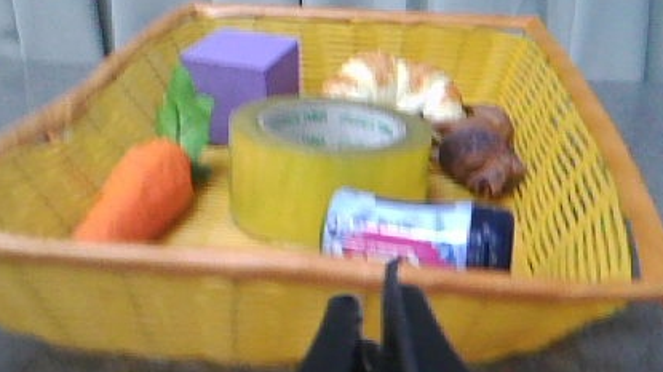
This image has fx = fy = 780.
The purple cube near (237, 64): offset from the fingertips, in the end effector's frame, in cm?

left: 8.5, then down: 6.0, then forward: 38.2

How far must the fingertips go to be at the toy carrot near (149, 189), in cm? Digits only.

30.1

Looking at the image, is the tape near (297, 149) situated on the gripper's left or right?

left

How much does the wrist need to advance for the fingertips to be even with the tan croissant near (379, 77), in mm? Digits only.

403

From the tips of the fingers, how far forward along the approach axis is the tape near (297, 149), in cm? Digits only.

26.0

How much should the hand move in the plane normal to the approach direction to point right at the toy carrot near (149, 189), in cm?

left: 11.2, then down: 9.2

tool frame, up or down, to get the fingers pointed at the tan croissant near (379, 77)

down

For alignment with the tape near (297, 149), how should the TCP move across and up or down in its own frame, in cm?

left: 3.7, then down: 6.9

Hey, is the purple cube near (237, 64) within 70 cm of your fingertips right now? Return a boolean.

true

